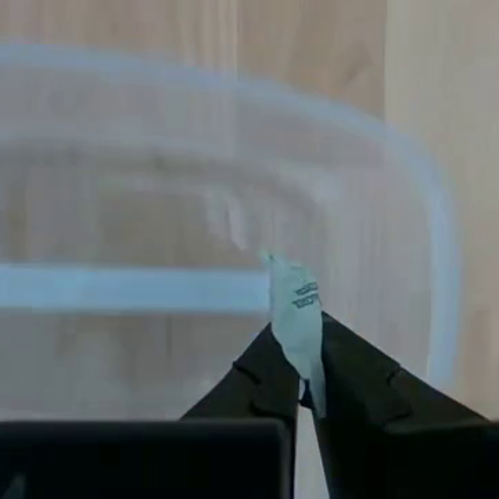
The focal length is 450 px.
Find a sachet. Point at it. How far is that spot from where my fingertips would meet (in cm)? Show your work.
Where the fingertips would meet: at (298, 328), depth ≈ 10.9 cm
Sachet: at (294, 308), depth ≈ 9.9 cm
Ahead = object depth - fingertip depth = 9.9 - 10.9 = -1.0 cm
Right of the fingertips ≈ -0.2 cm
Down from the fingertips ≈ -0.6 cm
Straight-line distance = sqrt(ahead^2 + right^2 + down^2) = sqrt((-1.0)^2 + (-0.2)^2 + (-0.6)^2) = 1.2 cm
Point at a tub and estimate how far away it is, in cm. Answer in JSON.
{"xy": [420, 208], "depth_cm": 14.8}
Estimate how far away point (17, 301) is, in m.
0.12
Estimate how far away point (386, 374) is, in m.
0.07
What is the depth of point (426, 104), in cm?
14.6
